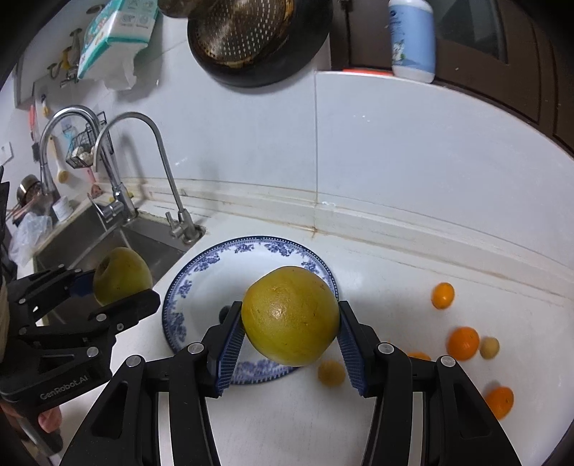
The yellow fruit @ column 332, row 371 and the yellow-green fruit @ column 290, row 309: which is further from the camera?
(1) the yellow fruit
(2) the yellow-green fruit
1
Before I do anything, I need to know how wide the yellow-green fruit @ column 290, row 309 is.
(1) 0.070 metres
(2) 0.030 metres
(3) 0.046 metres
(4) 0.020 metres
3
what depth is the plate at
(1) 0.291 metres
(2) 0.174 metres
1
